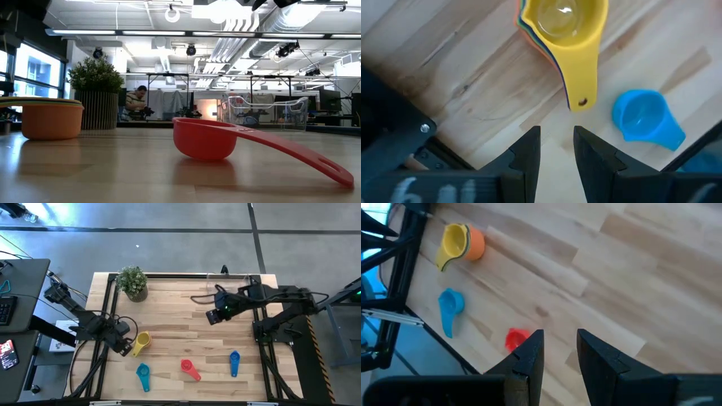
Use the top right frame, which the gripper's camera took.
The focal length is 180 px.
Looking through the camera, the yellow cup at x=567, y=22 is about 176 millimeters away.
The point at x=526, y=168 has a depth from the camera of 62 millimeters.
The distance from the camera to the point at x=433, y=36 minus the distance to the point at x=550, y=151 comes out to -64 millimeters.
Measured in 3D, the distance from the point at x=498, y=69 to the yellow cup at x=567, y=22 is 95 millimeters.
